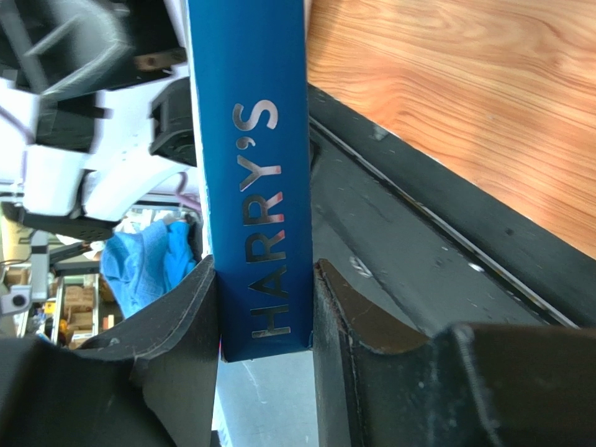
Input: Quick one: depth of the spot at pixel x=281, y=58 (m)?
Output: 0.113 m
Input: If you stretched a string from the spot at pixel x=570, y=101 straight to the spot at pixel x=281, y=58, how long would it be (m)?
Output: 0.168 m
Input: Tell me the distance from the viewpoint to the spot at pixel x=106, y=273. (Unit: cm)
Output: 83.0 cm
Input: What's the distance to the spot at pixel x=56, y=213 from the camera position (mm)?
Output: 506 mm
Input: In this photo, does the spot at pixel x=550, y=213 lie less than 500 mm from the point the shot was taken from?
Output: yes
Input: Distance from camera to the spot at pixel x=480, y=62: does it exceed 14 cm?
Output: yes
